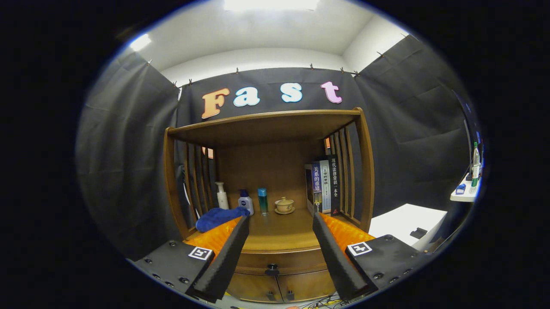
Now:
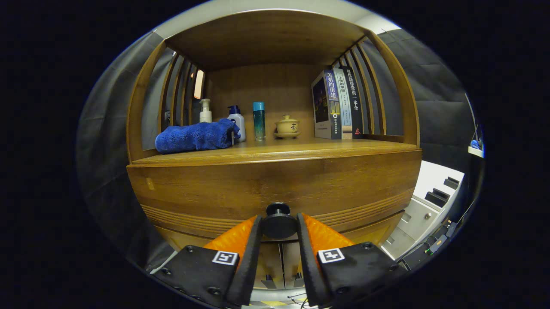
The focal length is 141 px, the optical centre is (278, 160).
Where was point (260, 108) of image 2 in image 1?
[263, 194]
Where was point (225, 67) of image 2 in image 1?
[231, 146]
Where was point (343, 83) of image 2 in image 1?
[327, 175]
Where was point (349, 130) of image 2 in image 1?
[329, 212]
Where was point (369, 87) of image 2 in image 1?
[348, 178]
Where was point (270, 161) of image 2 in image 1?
[268, 256]
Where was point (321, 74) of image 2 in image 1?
[310, 166]
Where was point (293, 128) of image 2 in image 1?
[288, 208]
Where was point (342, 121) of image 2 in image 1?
[323, 207]
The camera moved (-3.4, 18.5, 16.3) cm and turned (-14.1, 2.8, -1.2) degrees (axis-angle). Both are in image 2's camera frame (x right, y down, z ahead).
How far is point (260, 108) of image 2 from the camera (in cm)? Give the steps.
In image 1: (263, 194)
Lens distortion: too large to triangulate
Depth by eye ≈ 37.8 cm
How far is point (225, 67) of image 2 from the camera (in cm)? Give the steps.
In image 1: (231, 146)
Lens distortion: too large to triangulate
Depth by eye ≈ 38.8 cm
